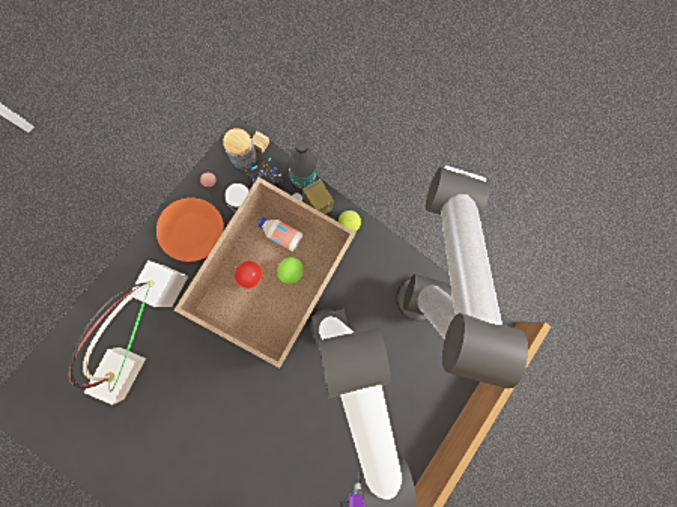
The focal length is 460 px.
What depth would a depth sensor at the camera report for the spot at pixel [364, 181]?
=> The camera is 237 cm from the spot at pixel [364, 181].
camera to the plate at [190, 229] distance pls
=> Close to 137 cm.
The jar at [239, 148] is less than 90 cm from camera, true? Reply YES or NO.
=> NO
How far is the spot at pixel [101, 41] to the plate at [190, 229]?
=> Approximately 161 cm.
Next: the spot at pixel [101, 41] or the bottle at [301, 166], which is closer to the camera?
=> Closer: the bottle at [301, 166]
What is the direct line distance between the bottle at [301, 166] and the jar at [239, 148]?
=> Approximately 20 cm.
